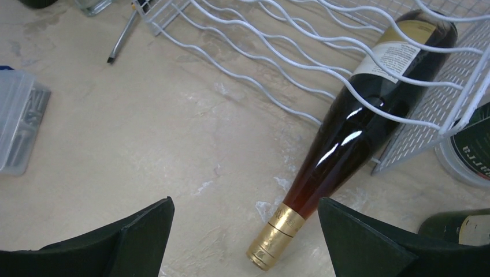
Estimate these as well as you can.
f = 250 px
With columns numbered from the left edge, is the column shift that would bring the wine rack at [438, 119] to the centre negative or positive?
Negative.
Measured horizontally, which side edge of the photo is a longer distance from the wine rack at [438, 119]: left or right?
Left.
